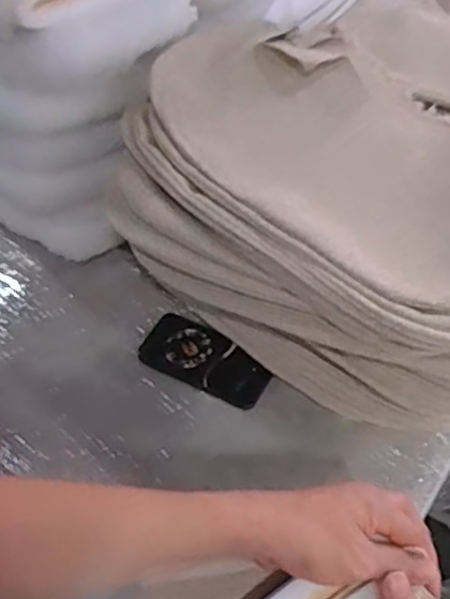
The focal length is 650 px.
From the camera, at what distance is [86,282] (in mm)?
932

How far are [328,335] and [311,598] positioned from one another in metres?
0.26

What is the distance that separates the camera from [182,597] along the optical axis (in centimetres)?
47.0

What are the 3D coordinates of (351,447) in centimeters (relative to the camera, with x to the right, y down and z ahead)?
(14.4, 16.8, 72.6)

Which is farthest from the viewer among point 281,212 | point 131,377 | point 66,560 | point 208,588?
point 131,377

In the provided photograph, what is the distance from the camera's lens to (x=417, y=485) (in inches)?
28.08

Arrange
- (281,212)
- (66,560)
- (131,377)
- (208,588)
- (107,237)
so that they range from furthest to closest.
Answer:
1. (107,237)
2. (131,377)
3. (281,212)
4. (208,588)
5. (66,560)

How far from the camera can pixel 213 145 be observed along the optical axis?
2.344 feet

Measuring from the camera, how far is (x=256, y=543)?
422mm

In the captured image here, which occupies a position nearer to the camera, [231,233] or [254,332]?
[231,233]

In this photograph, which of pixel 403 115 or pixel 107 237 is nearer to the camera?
pixel 403 115

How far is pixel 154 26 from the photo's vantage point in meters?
0.73

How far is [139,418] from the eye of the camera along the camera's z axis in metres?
0.77

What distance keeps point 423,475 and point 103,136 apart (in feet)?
1.79

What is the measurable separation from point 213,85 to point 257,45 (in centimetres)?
6.8

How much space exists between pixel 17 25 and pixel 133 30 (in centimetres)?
11.7

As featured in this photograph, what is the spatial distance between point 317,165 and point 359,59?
178mm

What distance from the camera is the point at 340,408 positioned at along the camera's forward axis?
0.72 meters

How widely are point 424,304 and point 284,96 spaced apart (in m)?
0.33

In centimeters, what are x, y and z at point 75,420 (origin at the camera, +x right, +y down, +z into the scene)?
(-18.0, 14.6, 76.3)

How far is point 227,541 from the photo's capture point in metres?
0.42

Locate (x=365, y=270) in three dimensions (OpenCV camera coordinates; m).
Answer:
(0.125, -0.025, 0.584)
